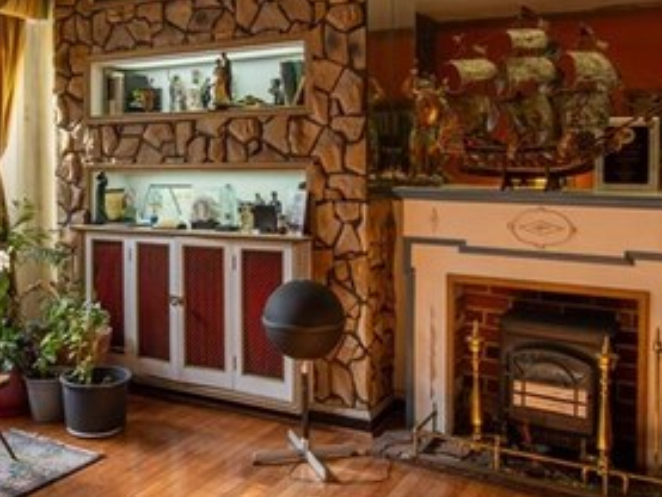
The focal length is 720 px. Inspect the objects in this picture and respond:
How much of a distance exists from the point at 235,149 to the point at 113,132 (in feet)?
3.05

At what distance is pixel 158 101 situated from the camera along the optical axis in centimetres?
448

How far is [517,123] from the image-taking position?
3.67m

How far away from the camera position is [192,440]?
3724 millimetres

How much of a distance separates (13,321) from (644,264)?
10.8ft

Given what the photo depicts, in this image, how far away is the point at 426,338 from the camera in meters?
3.85

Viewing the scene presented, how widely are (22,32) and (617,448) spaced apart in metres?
4.24

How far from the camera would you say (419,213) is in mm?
3779

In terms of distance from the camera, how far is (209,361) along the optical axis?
4.19 metres

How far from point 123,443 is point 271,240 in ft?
4.26

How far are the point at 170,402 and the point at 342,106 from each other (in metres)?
2.01

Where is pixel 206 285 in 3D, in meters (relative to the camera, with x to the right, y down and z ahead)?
(-0.73, 0.21, 4.13)

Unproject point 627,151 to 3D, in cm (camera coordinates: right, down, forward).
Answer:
(132, -46, 356)

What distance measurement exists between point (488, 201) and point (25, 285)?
10.2 feet

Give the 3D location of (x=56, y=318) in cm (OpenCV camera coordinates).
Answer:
(-157, 40, 395)

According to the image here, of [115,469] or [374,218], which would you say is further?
[374,218]

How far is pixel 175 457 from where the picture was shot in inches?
138

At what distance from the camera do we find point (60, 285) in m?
4.56

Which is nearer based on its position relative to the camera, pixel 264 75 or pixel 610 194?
pixel 610 194

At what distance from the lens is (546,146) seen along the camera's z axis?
3.62 metres
